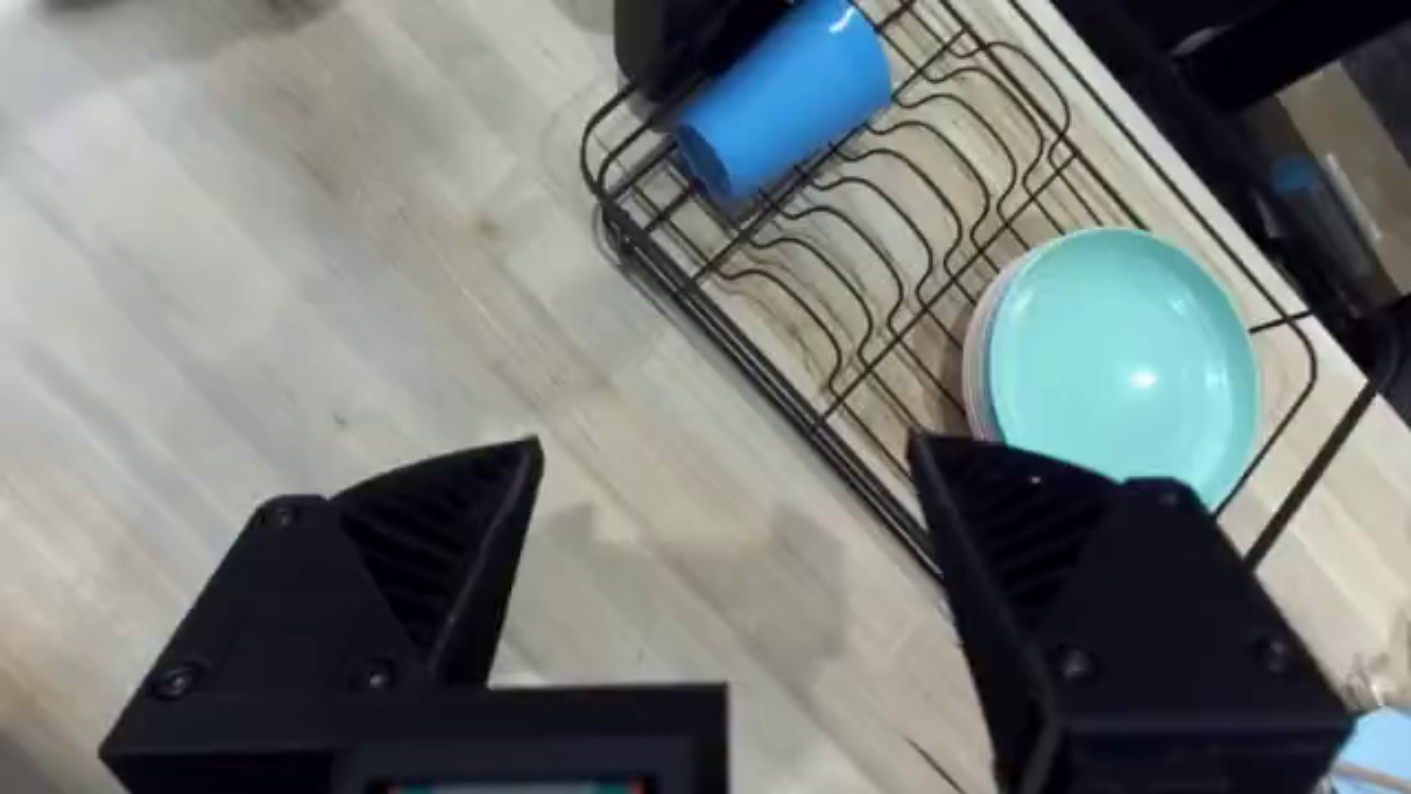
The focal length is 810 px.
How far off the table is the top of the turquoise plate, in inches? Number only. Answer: 2.5
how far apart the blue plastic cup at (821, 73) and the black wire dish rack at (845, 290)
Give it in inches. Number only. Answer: 5.1
